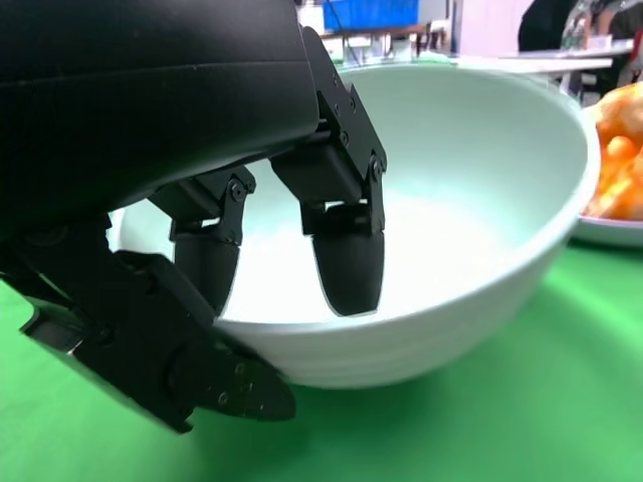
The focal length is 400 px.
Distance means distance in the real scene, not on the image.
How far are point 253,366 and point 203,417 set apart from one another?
0.309 ft

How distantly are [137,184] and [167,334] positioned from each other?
0.117 ft

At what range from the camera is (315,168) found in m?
0.117

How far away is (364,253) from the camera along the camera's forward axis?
0.427 feet

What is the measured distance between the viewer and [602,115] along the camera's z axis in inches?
10.88

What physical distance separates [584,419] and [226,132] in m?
0.183

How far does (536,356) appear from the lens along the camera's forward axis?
0.196 metres

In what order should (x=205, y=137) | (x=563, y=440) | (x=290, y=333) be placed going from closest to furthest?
(x=205, y=137)
(x=290, y=333)
(x=563, y=440)

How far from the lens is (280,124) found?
79 millimetres

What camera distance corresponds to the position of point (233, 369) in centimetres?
9.6

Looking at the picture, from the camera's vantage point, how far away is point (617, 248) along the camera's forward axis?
28.2cm

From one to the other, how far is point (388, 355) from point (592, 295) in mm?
189

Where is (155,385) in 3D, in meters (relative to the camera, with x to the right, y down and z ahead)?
(-0.035, 0.029, 0.080)

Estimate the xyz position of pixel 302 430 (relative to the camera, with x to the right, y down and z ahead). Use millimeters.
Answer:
(-11, 80, 167)

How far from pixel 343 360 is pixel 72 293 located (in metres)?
0.071

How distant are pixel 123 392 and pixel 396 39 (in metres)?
1.230

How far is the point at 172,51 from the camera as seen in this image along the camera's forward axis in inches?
2.50

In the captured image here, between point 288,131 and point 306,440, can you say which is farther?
point 306,440

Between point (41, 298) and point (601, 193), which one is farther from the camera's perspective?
point (601, 193)

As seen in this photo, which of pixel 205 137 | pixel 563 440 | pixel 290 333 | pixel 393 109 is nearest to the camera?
pixel 205 137

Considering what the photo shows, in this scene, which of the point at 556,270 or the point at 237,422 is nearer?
the point at 237,422

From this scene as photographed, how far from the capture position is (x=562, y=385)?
0.590ft

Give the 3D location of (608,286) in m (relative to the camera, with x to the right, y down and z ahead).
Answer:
(0.174, 0.028, 0.243)
